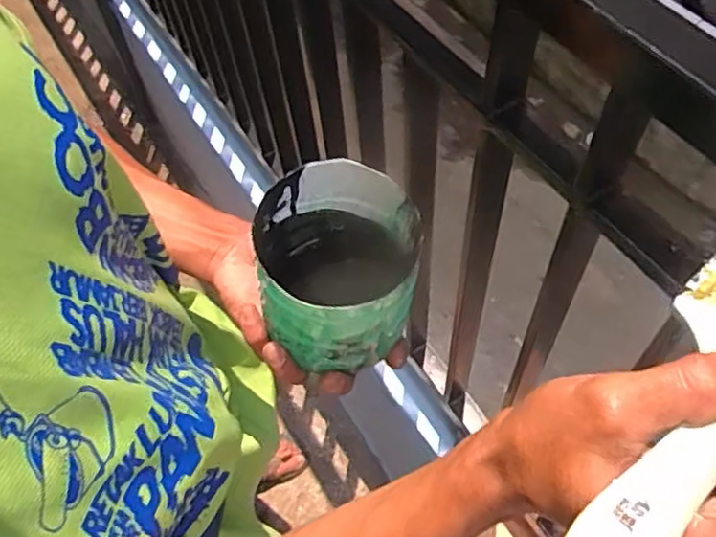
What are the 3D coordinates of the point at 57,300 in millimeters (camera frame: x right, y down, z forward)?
(-136, 14, 289)

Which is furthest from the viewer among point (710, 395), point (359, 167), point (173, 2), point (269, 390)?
point (173, 2)

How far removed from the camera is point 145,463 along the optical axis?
12.12 inches

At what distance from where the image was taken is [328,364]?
411 mm

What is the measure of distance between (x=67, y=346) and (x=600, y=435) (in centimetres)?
22.4

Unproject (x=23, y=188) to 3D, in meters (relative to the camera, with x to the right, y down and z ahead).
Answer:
(-0.149, -0.036, 0.283)

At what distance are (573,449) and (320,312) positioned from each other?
0.16m

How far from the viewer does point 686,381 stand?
22.5 cm

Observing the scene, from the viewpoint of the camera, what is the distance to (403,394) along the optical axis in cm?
106.0

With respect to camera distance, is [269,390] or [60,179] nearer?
[60,179]

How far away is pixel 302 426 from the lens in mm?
1514

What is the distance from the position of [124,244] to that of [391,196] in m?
0.16

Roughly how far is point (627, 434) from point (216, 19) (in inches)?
47.99

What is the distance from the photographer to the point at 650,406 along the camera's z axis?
0.745 feet

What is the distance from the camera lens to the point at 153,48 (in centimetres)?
159.6

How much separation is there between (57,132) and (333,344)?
187mm

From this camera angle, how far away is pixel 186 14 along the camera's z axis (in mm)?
1330

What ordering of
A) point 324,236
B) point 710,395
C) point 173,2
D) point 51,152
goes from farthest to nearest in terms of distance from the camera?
point 173,2 → point 324,236 → point 51,152 → point 710,395

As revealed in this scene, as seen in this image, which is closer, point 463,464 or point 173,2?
point 463,464

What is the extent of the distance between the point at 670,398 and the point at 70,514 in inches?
9.24

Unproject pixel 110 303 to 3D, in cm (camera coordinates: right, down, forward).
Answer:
(-12.9, 1.9, 33.3)

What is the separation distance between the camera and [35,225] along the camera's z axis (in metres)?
0.29

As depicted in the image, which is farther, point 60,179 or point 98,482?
point 60,179
